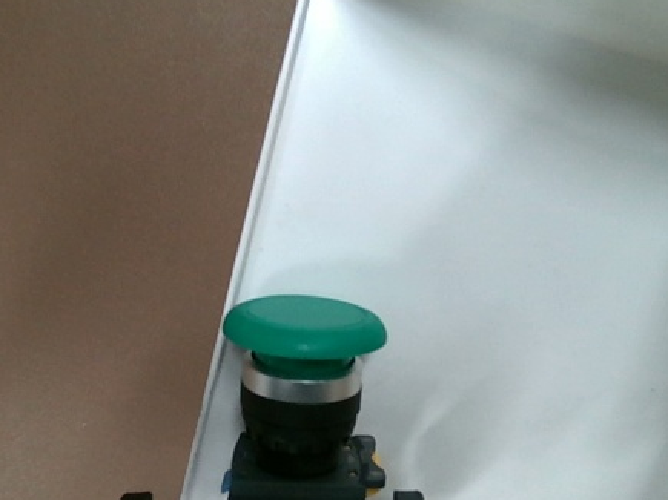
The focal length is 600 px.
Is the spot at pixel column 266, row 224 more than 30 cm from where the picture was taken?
No
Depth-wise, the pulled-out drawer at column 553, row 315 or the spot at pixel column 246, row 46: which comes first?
The pulled-out drawer at column 553, row 315 is in front.
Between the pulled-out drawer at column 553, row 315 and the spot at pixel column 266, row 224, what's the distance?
Close to 8.0 cm.
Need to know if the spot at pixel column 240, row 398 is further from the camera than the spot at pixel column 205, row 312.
No
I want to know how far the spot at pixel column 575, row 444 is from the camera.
About 16.4 cm from the camera.
